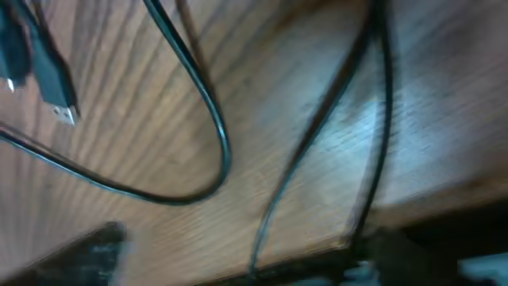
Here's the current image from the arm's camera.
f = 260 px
The lateral move that lines the hand up with the silver-tipped plug seen at 63,111 is 4.2 in to the left.
The gripper's remaining advance to be level with the silver-tipped plug seen at 63,111 is 2.6 in.
